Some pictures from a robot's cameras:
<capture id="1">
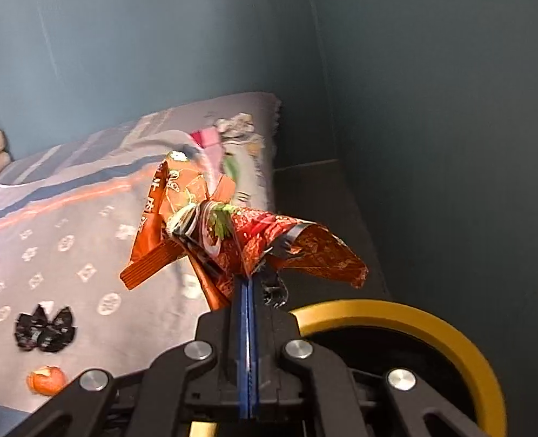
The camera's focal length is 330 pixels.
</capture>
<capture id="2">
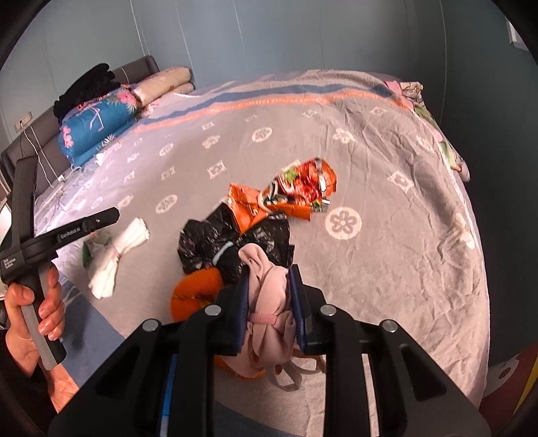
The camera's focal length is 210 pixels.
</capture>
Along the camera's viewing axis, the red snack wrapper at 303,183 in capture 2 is 20 centimeters out.
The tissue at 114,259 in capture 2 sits 25 centimeters from the camera.
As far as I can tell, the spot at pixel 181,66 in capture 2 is 147 centimeters from the camera.
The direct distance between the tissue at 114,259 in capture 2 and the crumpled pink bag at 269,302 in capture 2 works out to 28 centimeters.
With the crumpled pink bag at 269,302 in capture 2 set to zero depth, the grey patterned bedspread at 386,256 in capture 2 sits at 9 centimeters.
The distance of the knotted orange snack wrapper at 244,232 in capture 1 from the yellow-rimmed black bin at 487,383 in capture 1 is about 26 centimeters.
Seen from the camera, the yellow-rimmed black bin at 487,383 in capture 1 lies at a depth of 22 centimeters.
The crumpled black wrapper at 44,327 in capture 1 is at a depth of 43 centimeters.
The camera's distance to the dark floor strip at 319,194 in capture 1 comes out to 156 centimeters.
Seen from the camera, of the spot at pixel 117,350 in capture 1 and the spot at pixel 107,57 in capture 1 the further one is the spot at pixel 107,57 in capture 1.
